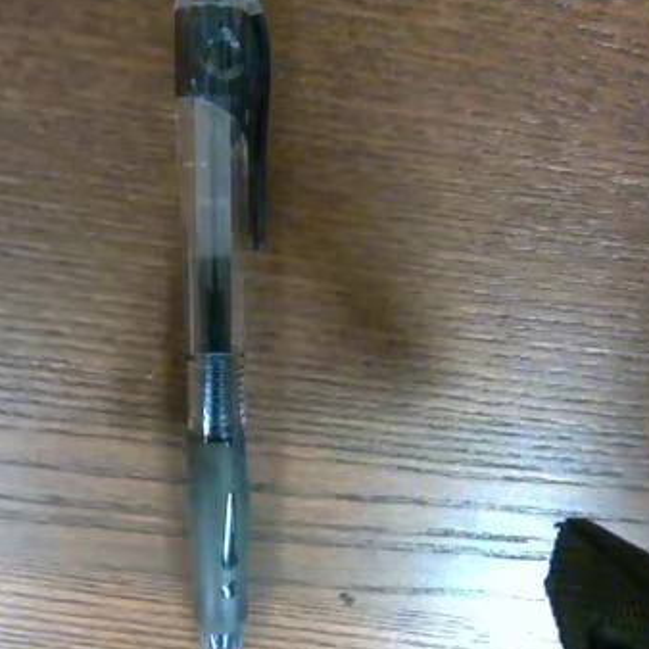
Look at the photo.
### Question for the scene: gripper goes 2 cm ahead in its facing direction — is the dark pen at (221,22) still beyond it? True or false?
True

